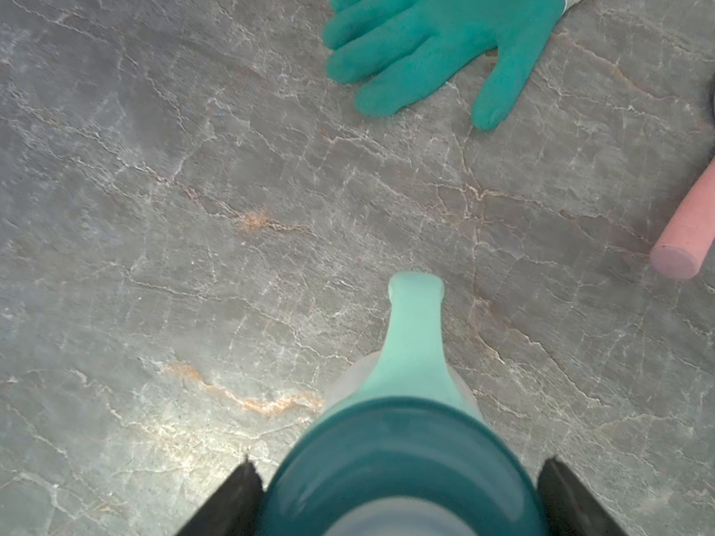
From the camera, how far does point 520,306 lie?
24.3cm

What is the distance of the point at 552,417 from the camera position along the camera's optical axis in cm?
23.3

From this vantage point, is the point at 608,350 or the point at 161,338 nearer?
the point at 608,350

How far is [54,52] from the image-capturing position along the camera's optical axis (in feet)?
0.96

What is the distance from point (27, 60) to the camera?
29.3cm

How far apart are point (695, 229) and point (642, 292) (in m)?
0.05

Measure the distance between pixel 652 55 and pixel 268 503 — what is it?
1.121 feet

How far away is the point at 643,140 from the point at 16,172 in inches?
16.82

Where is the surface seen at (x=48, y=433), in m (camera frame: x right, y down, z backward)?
(-0.191, 0.097, -0.260)

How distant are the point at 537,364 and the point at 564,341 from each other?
23 millimetres

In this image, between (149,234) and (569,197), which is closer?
(569,197)

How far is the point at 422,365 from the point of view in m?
0.10

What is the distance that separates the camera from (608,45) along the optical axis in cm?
25.8

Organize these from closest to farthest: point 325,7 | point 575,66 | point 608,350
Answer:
point 608,350 < point 575,66 < point 325,7

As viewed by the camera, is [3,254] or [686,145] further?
[3,254]

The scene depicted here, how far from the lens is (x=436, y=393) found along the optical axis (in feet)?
0.29

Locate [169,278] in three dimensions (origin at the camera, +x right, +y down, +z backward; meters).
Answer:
(-0.121, 0.007, -0.266)

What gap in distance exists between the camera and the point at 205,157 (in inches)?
10.77

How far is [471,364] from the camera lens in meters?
0.24

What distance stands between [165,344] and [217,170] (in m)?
0.11

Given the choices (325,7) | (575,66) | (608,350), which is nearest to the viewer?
(608,350)

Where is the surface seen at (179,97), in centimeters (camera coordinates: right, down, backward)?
(-12.1, -11.0, -28.1)

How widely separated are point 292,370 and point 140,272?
11.8cm
